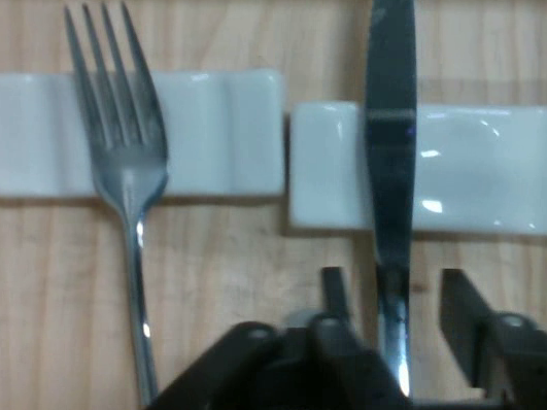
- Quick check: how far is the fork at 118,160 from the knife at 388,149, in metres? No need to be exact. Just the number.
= 0.10
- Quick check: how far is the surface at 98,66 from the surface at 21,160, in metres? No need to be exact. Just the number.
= 0.04
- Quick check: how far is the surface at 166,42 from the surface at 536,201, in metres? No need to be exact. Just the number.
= 0.15
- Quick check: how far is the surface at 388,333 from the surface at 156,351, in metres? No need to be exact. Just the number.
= 0.09
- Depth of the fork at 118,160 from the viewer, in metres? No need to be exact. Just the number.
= 0.22
